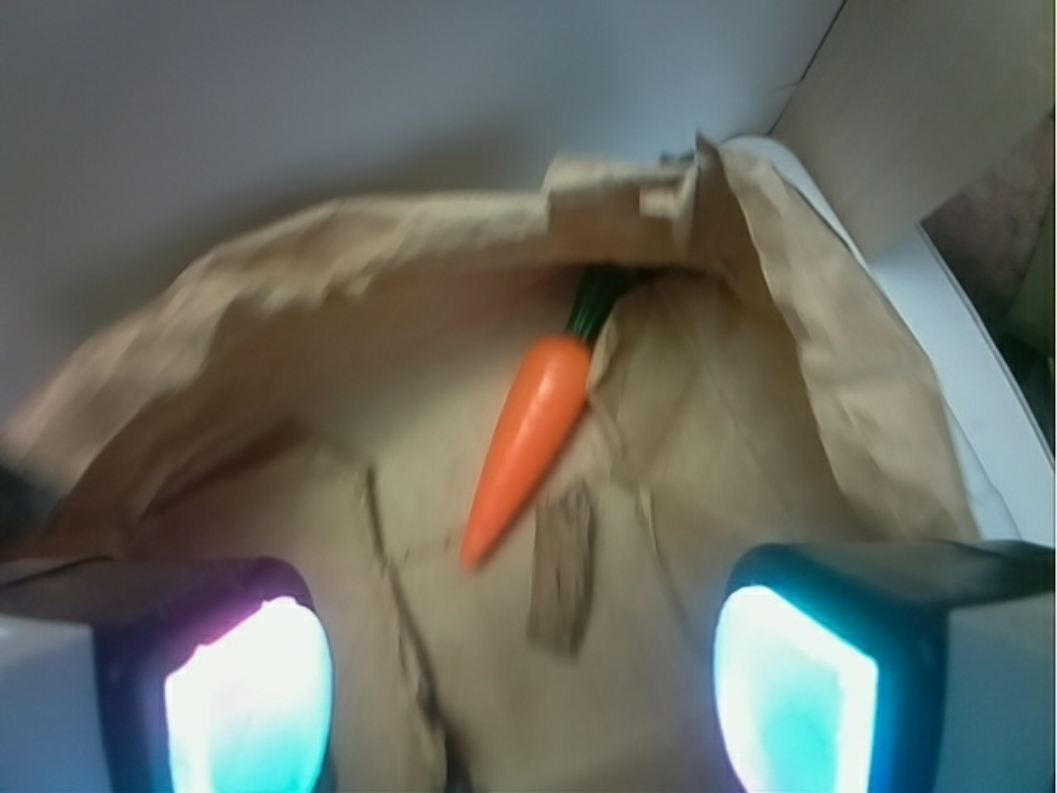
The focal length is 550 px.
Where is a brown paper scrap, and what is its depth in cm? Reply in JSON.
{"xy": [565, 565], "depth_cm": 20.7}
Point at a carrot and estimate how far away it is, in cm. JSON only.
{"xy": [534, 443], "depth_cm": 21.0}
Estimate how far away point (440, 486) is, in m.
0.226
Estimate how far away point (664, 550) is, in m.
0.214
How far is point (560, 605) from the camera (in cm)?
20.5
